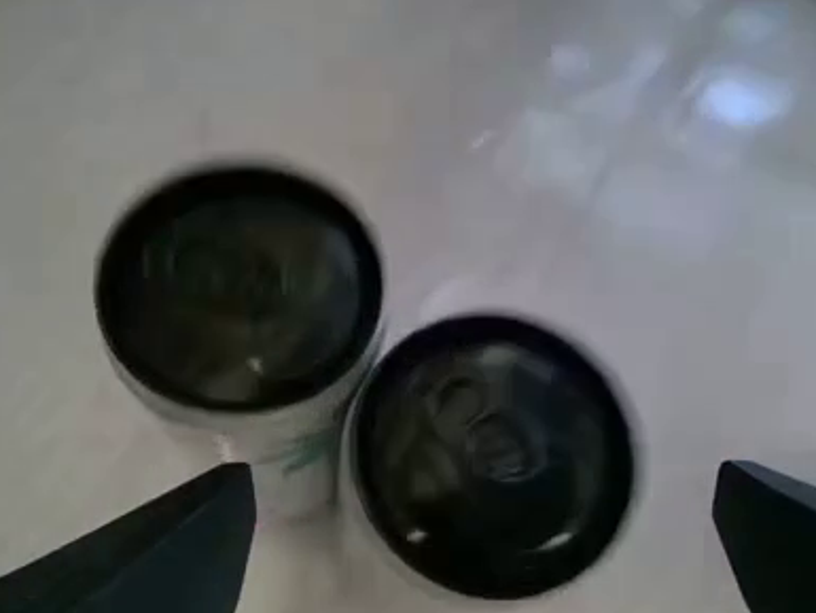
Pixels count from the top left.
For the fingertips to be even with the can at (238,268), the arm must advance 3.5 cm.
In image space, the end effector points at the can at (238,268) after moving up.
